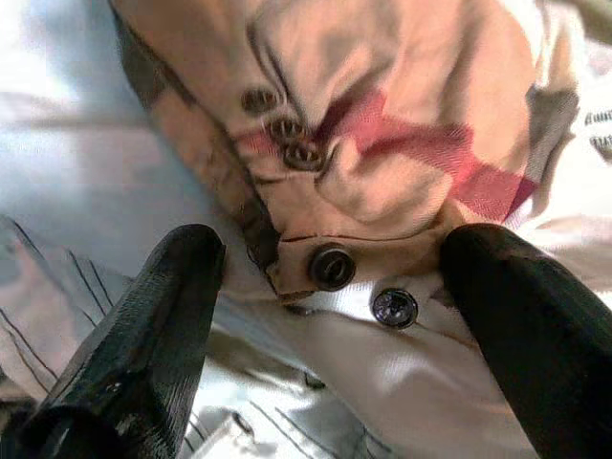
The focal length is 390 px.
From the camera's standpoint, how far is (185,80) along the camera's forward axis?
99mm

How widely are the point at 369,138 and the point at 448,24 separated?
0.126 ft

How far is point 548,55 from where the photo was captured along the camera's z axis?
11.6cm

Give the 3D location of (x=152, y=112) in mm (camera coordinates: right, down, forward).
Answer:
(-40, -30, 102)

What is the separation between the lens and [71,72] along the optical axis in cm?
11.3

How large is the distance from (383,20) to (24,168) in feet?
0.361

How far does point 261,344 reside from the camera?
11.5cm

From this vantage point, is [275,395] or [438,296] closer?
[438,296]

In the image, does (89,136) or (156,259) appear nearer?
(156,259)

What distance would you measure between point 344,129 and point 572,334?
62 mm

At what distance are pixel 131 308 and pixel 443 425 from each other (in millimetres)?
78

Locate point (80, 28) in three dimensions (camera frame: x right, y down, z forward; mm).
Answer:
(-63, -56, 110)

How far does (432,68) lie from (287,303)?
7.3 cm

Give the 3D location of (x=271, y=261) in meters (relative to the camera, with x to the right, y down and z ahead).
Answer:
(-0.008, 0.009, 0.099)

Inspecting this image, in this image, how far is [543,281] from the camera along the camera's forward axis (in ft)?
0.229

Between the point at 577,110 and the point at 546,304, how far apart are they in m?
0.081

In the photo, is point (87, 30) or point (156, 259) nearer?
point (156, 259)

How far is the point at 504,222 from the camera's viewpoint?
112 mm

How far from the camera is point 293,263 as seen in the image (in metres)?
0.091

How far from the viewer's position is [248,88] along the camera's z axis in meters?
0.094

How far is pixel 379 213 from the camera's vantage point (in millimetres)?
95
